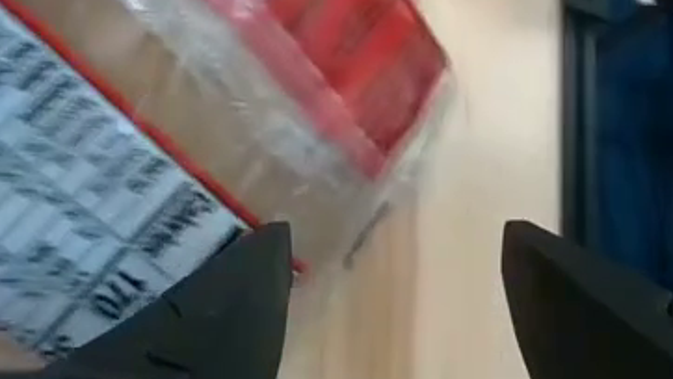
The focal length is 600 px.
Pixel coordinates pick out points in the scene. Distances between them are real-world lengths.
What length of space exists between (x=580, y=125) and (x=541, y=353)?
0.391ft

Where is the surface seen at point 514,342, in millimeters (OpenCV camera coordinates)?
(51, 43, 175)

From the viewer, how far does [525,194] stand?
0.580 feet

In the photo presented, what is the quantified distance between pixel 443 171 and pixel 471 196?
0.013m

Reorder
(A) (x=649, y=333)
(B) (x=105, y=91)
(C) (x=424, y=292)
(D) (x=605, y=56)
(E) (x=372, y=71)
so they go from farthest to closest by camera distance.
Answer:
1. (D) (x=605, y=56)
2. (C) (x=424, y=292)
3. (E) (x=372, y=71)
4. (B) (x=105, y=91)
5. (A) (x=649, y=333)

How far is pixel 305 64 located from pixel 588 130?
0.381 ft

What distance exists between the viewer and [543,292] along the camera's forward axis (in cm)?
9.1

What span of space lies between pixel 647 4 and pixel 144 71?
17.3 centimetres

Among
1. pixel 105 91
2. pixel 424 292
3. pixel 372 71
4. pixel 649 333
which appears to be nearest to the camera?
pixel 649 333

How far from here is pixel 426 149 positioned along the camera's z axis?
15.1 cm

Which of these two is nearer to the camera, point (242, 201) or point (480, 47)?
point (242, 201)

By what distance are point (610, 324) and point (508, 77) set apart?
0.111 meters

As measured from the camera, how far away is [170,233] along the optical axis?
105 millimetres

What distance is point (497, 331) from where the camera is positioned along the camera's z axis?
170 mm

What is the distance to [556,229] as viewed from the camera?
7.36 inches

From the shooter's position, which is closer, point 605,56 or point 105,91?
point 105,91

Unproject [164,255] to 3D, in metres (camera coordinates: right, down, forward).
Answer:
(-0.029, 0.011, 0.105)

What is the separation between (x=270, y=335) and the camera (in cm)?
8.9

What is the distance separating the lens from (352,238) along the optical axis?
136mm

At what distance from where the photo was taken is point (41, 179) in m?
0.093

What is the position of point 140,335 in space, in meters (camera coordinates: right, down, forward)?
(-0.021, 0.015, 0.066)

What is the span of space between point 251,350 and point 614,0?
0.577 ft

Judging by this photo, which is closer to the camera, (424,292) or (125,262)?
(125,262)
